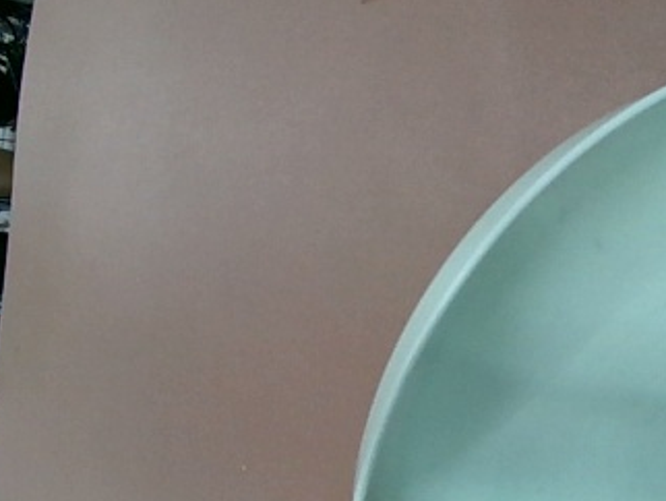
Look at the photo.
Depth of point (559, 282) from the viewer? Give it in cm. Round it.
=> 15 centimeters
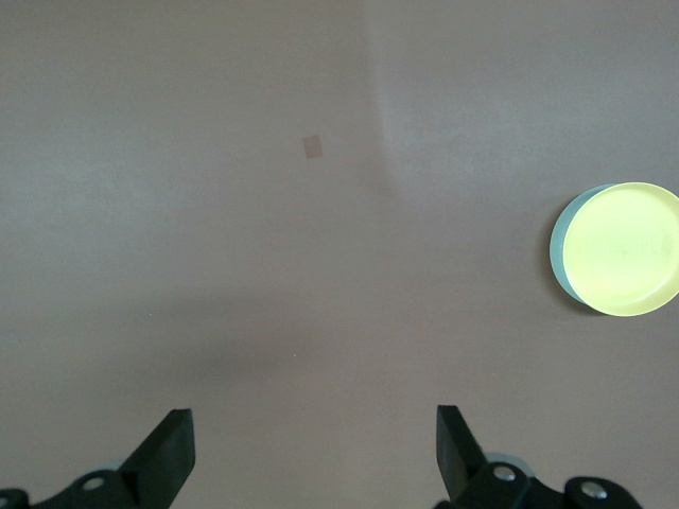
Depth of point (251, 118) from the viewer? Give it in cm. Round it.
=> 57 centimeters
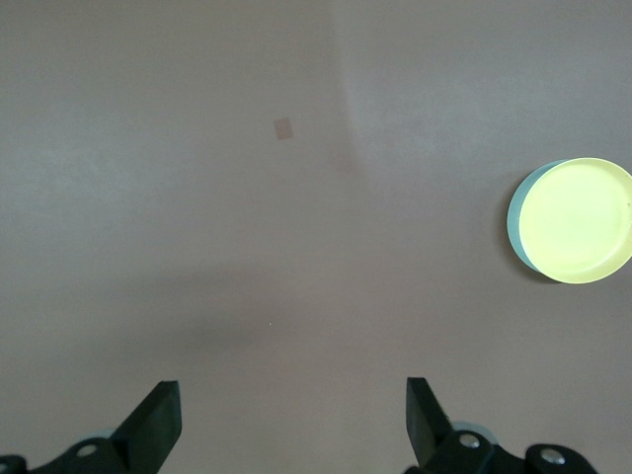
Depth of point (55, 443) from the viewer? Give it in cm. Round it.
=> 65 centimeters
